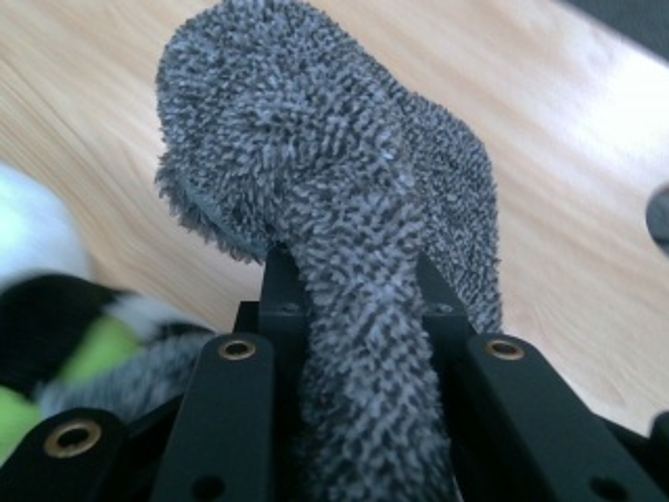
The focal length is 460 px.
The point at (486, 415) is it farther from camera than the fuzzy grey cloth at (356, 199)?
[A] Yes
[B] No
[B] No
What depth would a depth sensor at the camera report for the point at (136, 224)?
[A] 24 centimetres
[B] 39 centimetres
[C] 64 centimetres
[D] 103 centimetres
[A] 24 centimetres
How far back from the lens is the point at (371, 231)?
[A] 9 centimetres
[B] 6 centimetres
[A] 9 centimetres
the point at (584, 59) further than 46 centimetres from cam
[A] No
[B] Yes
[A] No
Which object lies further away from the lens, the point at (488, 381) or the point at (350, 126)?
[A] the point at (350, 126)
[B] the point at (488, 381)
[A] the point at (350, 126)
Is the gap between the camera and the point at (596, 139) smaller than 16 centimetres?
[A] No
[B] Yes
[A] No
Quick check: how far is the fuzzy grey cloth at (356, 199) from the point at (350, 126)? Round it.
2 centimetres
